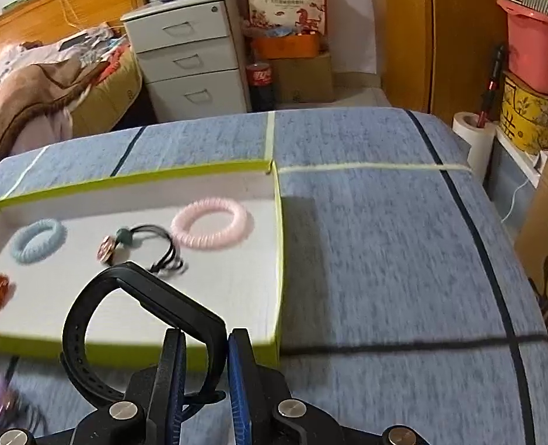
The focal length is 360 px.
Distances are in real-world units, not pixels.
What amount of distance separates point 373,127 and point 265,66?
122.5 cm

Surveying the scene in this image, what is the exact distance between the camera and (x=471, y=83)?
0.87m

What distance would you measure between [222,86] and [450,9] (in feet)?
2.92

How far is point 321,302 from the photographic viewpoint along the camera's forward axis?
0.20 meters

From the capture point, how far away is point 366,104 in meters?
1.56

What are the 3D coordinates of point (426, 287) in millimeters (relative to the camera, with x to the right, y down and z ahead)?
(94, 37, 202)

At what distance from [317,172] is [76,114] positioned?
0.93 m

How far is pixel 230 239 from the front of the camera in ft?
0.79

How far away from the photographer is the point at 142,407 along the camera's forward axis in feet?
0.23

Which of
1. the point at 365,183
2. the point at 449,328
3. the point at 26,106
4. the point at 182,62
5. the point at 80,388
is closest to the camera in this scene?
the point at 80,388

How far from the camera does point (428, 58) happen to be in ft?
2.87

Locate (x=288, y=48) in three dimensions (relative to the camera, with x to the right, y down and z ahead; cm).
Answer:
(9.0, -74.4, 142.2)

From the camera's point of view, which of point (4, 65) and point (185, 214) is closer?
point (185, 214)

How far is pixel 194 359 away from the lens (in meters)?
0.17

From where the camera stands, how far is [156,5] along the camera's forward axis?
45.23 inches

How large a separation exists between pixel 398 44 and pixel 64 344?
1346mm

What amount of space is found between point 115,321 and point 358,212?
181mm

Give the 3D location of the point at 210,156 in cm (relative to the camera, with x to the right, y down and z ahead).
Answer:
(-5.8, -6.3, 33.2)

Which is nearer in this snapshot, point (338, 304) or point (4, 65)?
point (338, 304)

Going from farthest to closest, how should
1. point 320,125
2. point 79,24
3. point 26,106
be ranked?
point 79,24 → point 26,106 → point 320,125

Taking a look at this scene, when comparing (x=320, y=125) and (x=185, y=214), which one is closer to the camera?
(x=185, y=214)

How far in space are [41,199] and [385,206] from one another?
0.960 feet

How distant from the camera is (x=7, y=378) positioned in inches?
6.59
